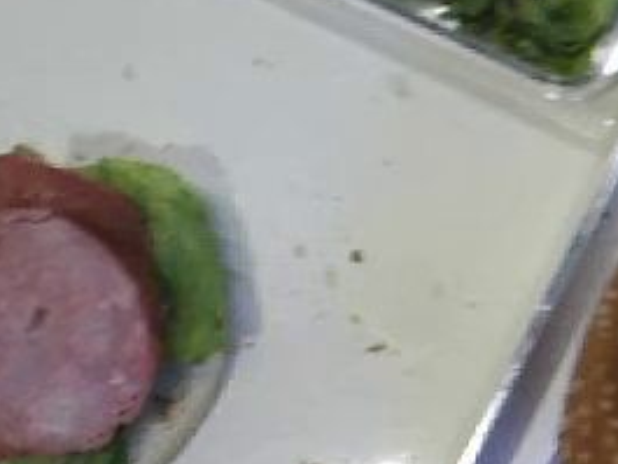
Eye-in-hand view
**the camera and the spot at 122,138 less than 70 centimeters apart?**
yes

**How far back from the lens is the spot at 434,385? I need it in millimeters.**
Estimated at 307 millimeters.

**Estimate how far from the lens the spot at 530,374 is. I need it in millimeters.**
I'd estimate 299 millimeters.

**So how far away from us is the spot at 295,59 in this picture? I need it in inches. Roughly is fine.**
Roughly 13 inches from the viewpoint.

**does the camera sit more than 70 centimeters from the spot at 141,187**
no

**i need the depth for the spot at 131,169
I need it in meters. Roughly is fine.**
Looks like 0.32 meters.

